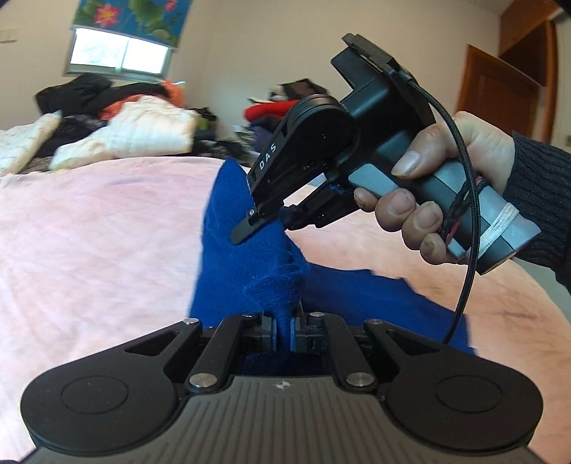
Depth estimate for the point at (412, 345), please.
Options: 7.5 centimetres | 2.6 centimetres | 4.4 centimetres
7.5 centimetres
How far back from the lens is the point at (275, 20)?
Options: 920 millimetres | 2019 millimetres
2019 millimetres
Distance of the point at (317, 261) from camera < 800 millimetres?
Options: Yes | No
Yes
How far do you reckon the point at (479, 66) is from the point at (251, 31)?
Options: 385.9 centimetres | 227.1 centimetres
227.1 centimetres
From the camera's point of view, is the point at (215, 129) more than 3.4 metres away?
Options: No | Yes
No
